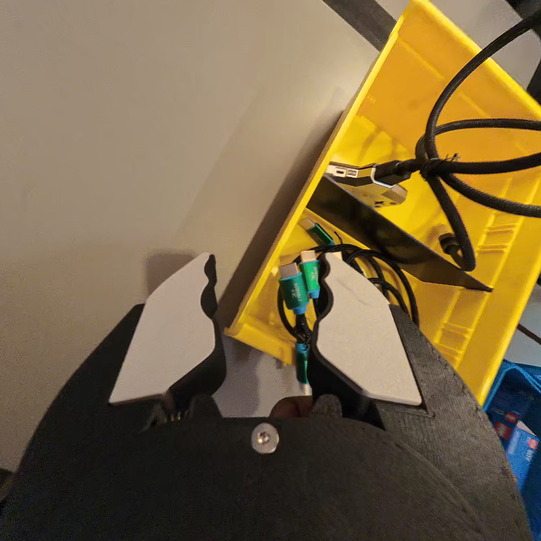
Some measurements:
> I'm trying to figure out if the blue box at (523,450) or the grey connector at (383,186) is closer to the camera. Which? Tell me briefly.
The grey connector, by the look of it.
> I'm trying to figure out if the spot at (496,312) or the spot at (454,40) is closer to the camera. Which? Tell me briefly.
The spot at (454,40), by the look of it.
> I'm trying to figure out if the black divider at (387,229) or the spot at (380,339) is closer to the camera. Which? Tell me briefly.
The spot at (380,339), by the look of it.
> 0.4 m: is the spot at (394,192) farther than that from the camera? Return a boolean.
false
